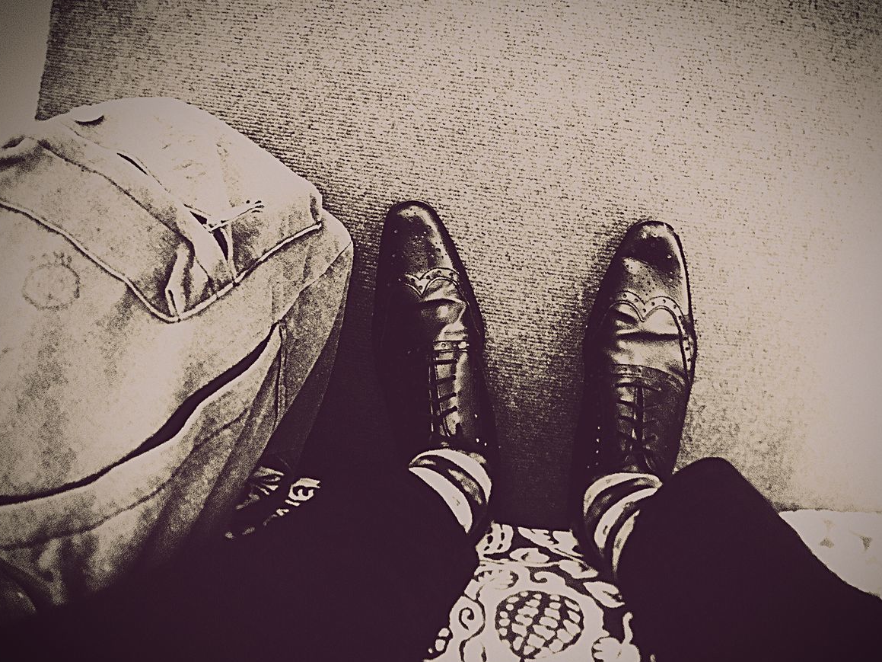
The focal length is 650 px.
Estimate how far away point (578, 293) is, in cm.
58.6
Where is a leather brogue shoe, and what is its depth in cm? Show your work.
Pixel: (637, 362)
Edges: (619, 471), (657, 223)
Size in the image = sqrt((657 - 619)^2 + (471 - 223)^2) = 251 px
Physical size: about 22.0 cm
Depth = focal length * physical size / size in the image = 650 * 22.0 / 251 = 57.0 cm
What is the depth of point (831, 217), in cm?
58.3
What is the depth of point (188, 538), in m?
0.423
